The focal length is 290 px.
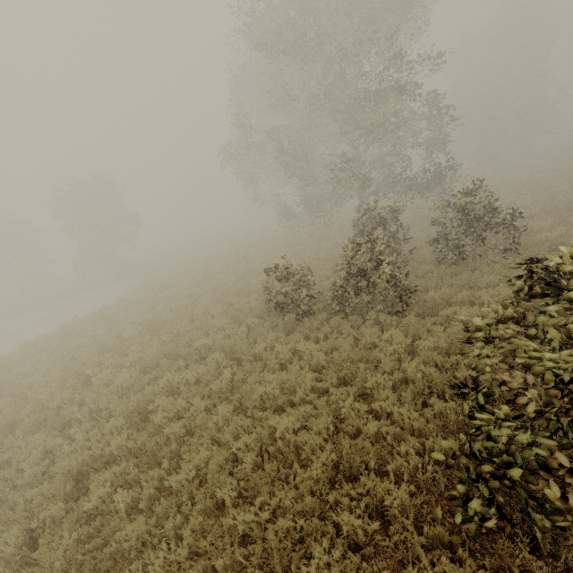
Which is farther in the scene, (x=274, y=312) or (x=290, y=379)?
(x=274, y=312)

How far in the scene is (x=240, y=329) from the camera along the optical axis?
1070 centimetres

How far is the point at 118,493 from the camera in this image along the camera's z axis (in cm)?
541

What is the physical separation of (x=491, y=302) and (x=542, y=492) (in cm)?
608

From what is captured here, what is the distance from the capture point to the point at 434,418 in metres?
5.49

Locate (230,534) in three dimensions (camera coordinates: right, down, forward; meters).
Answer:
(-0.86, 3.80, 4.39)

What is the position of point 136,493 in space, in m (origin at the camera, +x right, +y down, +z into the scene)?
(-2.80, 3.87, 5.34)

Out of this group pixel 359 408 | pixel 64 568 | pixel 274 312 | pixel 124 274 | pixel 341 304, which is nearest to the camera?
pixel 64 568

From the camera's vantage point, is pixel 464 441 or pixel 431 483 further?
pixel 431 483

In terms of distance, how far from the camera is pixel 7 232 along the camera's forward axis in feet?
114

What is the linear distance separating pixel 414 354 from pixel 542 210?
45.9 ft

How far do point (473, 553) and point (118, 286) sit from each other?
1263 inches

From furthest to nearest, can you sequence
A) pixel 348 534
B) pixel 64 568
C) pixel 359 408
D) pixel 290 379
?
pixel 290 379, pixel 359 408, pixel 64 568, pixel 348 534

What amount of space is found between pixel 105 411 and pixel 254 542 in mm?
6113

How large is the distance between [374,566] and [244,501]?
2.24 m

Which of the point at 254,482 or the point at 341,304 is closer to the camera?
the point at 254,482

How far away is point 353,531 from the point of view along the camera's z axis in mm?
3832

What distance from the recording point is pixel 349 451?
472cm

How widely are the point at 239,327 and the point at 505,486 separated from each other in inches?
374

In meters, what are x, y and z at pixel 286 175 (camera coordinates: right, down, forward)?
(-0.04, -9.21, 23.88)
